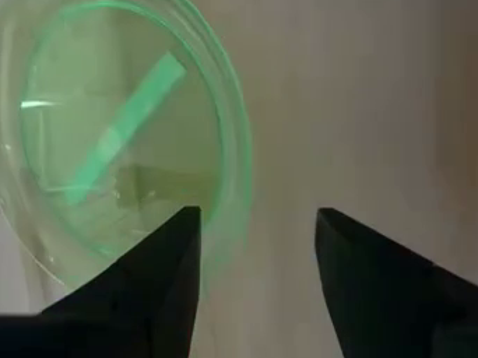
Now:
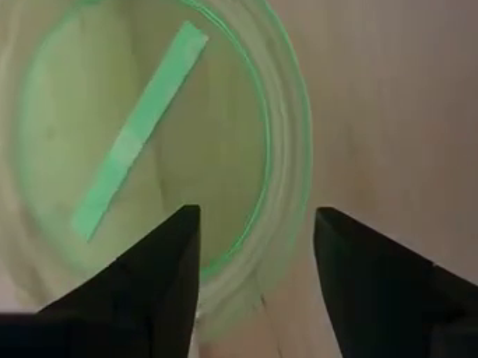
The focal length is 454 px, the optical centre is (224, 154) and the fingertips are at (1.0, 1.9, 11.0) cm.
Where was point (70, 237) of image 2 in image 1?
[62, 201]
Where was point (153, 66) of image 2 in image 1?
[136, 82]
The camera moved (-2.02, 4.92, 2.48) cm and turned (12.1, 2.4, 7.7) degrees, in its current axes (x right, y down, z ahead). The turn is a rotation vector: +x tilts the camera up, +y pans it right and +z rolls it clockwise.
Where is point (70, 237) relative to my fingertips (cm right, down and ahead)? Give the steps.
In image 1: (62, 201)
Lens distortion: small
Corrected for the turn = (62, 201) rotated by (-12.1, -2.4, -7.7) degrees = (46, 328)
Shift in y = 328 − 237 = 91 px
Pixels from centre = 328 − 154 = 174 px
Depth = (focal length × move down − pixels from centre × move ahead) / shift = (454 × 4.92 − 174 × 2.48) / 91 = (2233.68 − 431.52) / 91 = 1802.16 / 91 = 19.8 cm
Right of the camera = (x − centre x) × depth / focal length = (70 − 224) × 19.8 / 454 = -6.7 cm
Down from the camera = (y − centre y) × depth / focal length = (237 − 154) × 19.8 / 454 = 3.6 cm
From the fingertips = (right, down, depth) − fingertips = (-6.7, 3.6, 19.8) − (1.0, 1.9, 11.0) = (-7.7, 1.7, 8.8) cm
Is that point where the fingertips would close? no
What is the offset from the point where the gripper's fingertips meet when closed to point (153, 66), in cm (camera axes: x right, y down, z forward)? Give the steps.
In image 1: (136, 82)
Lens distortion: small
Corrected for the turn = (136, 82) rotated by (-12.1, -2.4, -7.7) degrees = (114, 192)
Shift in y = 192 − 66 = 126 px
Pixels from centre = 192 − 154 = 38 px
Depth = (focal length × move down − pixels from centre × move ahead) / shift = (454 × 4.92 − 38 × 2.48) / 126 = (2233.68 − 94.24) / 126 = 2139.44 / 126 = 17.0 cm
Right of the camera = (x − centre x) × depth / focal length = (153 − 224) × 17.0 / 454 = -2.7 cm
Down from the camera = (y − centre y) × depth / focal length = (66 − 154) × 17.0 / 454 = -3.3 cm
From the fingertips = (right, down, depth) − fingertips = (-2.7, -3.3, 17.0) − (1.0, 1.9, 11.0) = (-3.7, -5.2, 6.0) cm
Is that point where the fingertips would close? no
